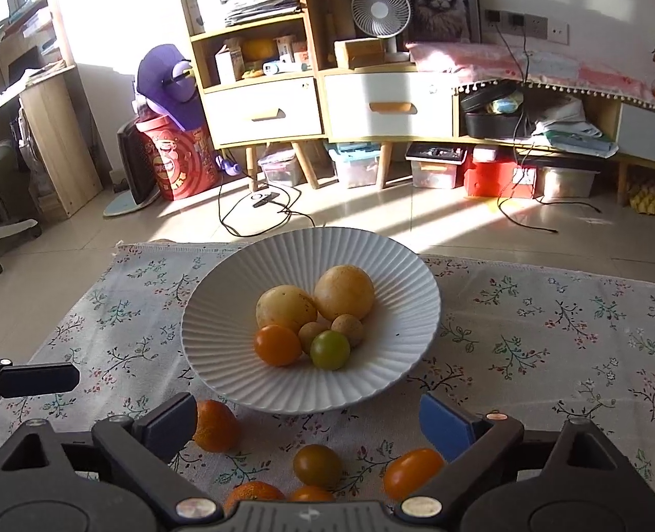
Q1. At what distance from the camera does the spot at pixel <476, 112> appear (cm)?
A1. 97.7

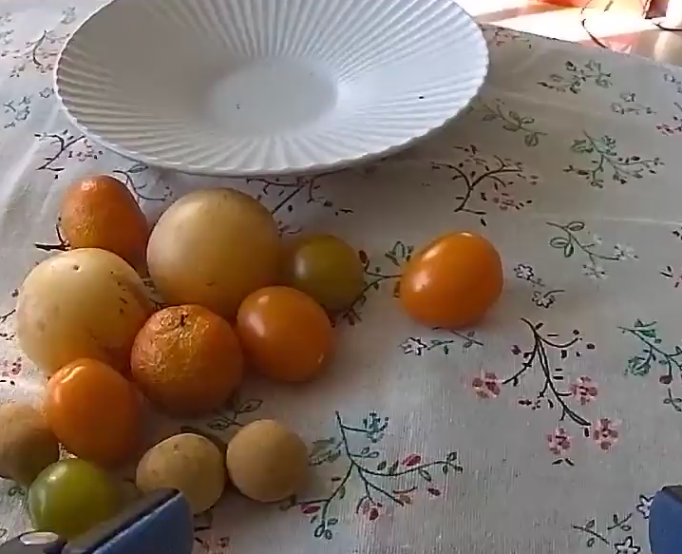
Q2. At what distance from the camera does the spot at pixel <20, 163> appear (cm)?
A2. 32.0

